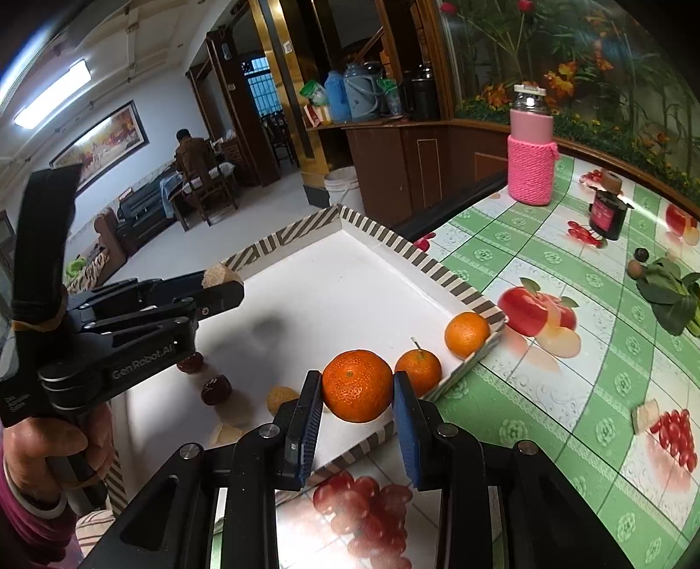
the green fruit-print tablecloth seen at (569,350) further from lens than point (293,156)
No.
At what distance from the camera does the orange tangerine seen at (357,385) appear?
Depth: 0.107 meters.
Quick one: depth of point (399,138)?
Roughly 1.132 meters.
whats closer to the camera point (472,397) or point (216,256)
Looks like point (472,397).
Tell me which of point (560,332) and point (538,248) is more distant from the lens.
Probably point (538,248).
